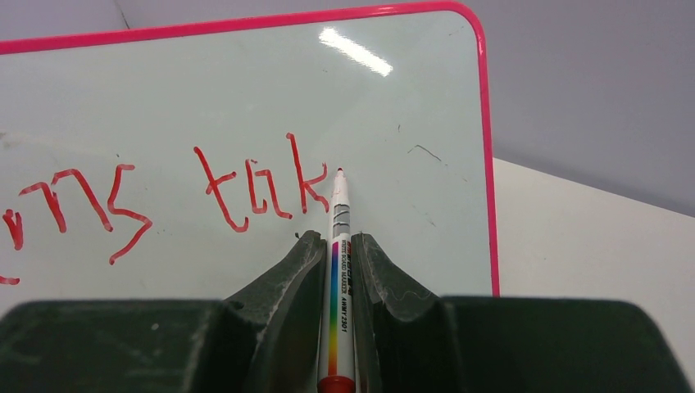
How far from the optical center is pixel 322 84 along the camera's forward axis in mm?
189

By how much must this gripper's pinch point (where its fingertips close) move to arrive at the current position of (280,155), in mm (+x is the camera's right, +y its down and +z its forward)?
(-32, -40, 46)

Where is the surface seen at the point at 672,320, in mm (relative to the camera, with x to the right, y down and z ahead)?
(330, 125, 353)

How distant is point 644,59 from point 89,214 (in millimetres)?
471

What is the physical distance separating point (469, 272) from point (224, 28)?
19.0 cm

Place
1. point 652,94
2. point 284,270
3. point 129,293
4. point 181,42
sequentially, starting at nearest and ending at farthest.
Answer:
point 284,270 → point 181,42 → point 129,293 → point 652,94

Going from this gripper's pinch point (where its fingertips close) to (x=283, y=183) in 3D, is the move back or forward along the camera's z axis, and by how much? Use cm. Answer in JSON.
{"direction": "forward", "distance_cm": 5.0}

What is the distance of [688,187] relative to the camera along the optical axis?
1.351ft

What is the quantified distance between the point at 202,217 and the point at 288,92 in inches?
3.23

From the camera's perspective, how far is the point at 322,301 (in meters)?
0.12

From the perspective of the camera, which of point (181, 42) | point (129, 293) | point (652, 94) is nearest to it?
point (181, 42)

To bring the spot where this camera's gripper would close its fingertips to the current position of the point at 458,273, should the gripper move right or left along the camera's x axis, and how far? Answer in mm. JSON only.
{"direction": "right", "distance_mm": 72}

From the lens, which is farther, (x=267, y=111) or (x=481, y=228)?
(x=481, y=228)

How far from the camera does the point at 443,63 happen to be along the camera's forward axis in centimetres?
19.5

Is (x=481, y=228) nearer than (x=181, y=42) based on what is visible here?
No

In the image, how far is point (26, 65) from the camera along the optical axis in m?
0.16

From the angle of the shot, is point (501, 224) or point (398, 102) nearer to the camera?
point (398, 102)

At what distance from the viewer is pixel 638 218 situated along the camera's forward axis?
432 millimetres

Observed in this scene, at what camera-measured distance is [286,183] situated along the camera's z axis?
20.0 cm

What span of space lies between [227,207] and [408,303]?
0.478ft

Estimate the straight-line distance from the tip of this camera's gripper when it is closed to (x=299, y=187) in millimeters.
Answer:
62

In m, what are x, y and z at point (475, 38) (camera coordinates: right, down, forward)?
(0.073, -0.087, 0.196)

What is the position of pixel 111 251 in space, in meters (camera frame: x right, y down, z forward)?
(-0.124, 0.030, 0.187)

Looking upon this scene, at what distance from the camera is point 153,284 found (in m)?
0.20

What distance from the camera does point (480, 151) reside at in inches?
7.95

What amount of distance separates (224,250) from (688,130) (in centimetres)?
47.0

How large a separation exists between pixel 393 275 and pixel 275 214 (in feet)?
0.40
